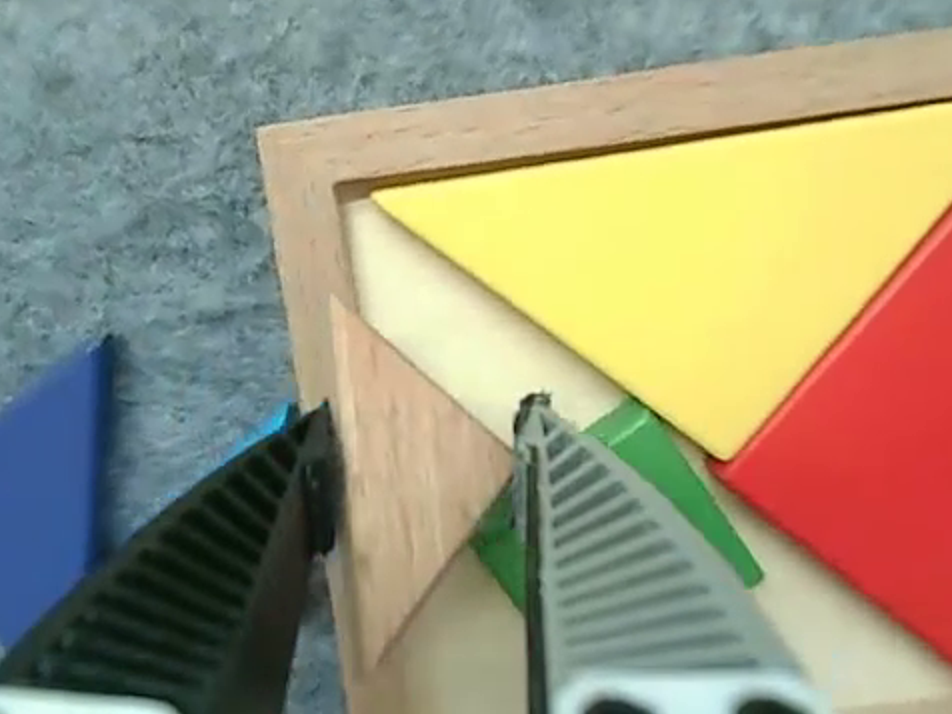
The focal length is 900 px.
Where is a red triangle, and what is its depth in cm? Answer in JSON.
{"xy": [907, 427], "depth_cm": 13.9}
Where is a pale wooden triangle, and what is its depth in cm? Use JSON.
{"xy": [405, 529], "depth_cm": 12.4}
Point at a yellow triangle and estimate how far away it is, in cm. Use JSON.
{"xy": [703, 257], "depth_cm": 13.4}
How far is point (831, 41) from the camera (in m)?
0.14
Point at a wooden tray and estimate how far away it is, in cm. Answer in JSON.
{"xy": [303, 227], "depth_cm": 13.6}
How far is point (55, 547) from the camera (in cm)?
14.5
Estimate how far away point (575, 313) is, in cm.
13.6
